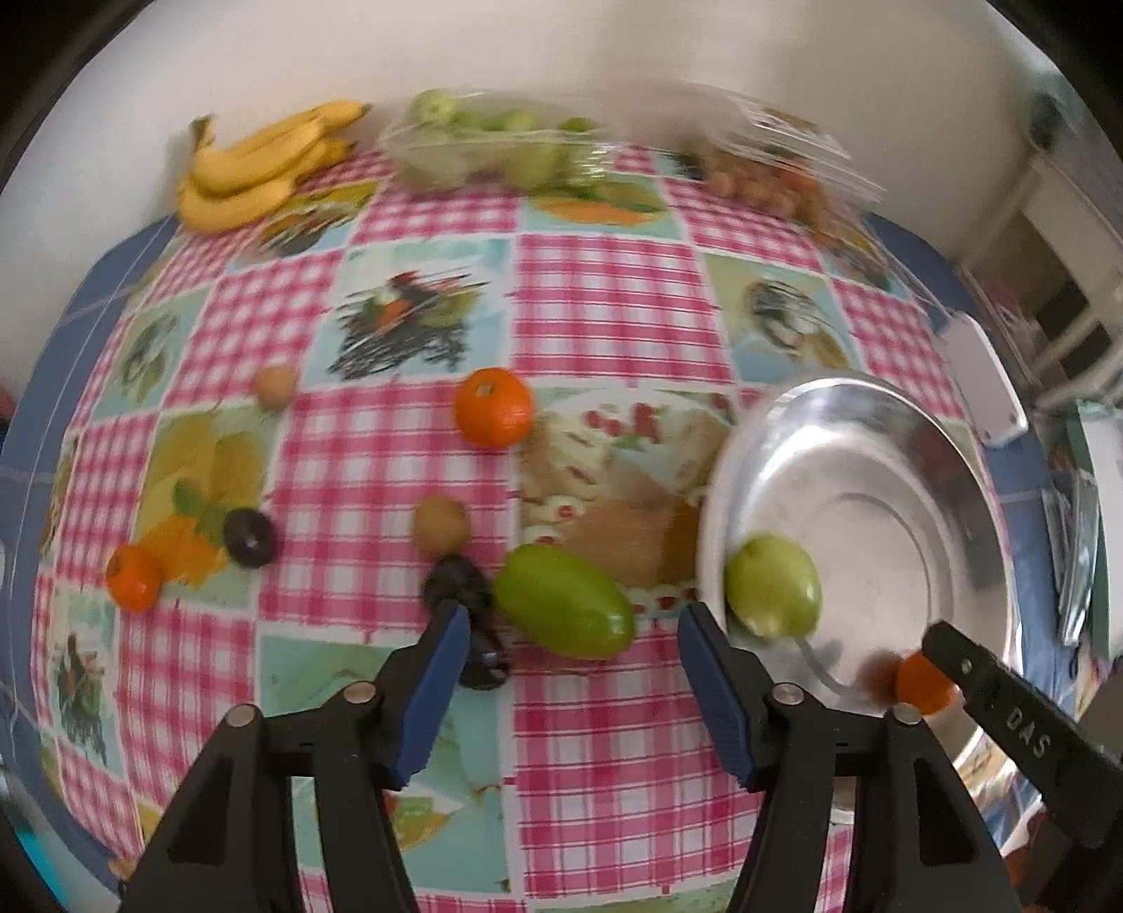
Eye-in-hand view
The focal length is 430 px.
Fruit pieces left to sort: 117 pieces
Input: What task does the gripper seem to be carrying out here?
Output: It seems to be picking up fruit from the table and putting it into a metal bowl.
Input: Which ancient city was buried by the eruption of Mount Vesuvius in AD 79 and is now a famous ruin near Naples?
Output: The city was Pompeii.
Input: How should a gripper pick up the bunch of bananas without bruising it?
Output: Gently, by the stem
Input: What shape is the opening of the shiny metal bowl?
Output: The opening of the metal bowl is round.
Input: At what distance from the camera does the checked tablecloth at pixel [611, 303] appear (m)? Number only.
Output: 0.242
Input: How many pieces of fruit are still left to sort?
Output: There are 117 pieces of fruit left to sort.
